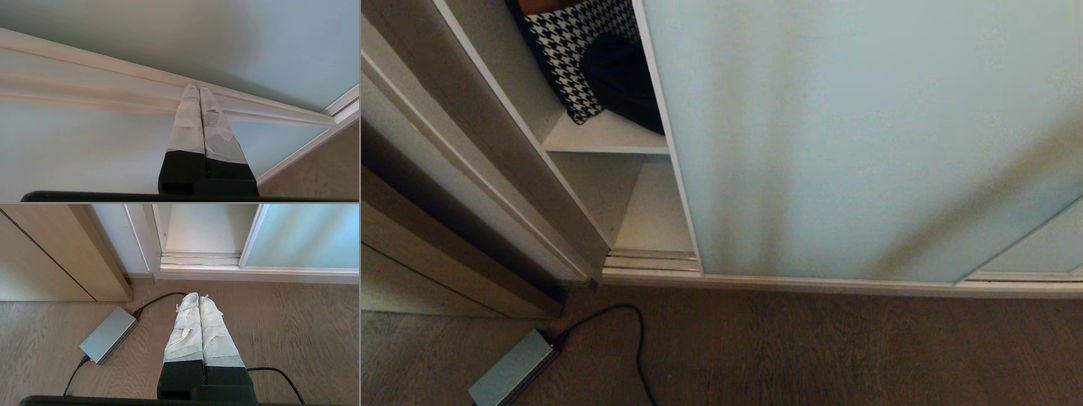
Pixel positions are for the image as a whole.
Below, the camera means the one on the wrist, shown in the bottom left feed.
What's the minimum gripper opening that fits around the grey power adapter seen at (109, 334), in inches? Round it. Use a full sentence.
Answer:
A gripper closing on the grey power adapter seen at (109, 334) needs an opening of about 4 in.
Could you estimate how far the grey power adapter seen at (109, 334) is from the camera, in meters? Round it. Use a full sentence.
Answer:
The range from the camera to the grey power adapter seen at (109, 334) is 0.69 m.
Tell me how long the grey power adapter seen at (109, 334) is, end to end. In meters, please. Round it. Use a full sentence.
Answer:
In the real world, the longest dimension of the grey power adapter seen at (109, 334) is about 0.21 m.
